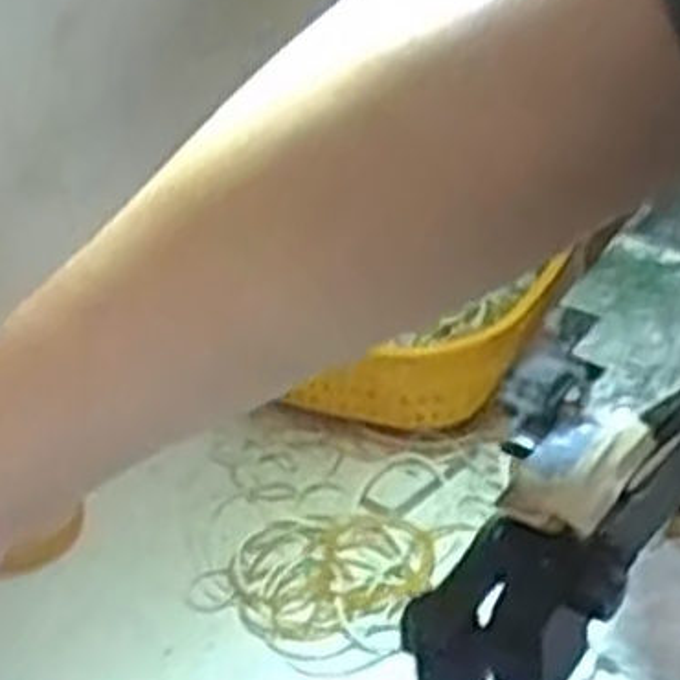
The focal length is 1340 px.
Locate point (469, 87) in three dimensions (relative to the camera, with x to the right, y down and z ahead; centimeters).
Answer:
(3.0, -5.6, 31.0)

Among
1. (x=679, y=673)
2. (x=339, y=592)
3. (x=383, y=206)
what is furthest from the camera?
(x=339, y=592)

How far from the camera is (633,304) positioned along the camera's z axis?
486 millimetres

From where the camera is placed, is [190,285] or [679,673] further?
[679,673]

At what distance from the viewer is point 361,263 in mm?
344

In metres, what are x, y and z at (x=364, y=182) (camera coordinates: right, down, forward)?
(0.006, -0.037, 0.331)

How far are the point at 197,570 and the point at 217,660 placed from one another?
5.9cm

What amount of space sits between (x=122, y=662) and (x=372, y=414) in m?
0.183

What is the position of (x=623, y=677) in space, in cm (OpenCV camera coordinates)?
(12.4, 14.7, 56.8)

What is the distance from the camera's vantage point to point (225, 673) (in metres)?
0.601

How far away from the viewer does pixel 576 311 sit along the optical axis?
0.490 meters

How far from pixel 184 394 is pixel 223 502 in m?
0.328

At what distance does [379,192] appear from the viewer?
33.2cm

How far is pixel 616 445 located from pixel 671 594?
19.9 cm

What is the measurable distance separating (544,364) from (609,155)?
13.5 centimetres

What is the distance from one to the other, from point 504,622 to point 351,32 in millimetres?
187

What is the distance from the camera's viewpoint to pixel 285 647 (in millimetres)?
612

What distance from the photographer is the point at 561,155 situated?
316 mm

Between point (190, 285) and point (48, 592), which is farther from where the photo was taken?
point (48, 592)

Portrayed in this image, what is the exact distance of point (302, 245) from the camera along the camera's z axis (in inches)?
13.54

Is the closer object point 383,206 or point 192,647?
point 383,206

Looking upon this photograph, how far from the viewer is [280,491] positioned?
2.269 feet

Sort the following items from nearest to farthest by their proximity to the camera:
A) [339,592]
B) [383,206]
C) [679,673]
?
1. [383,206]
2. [679,673]
3. [339,592]
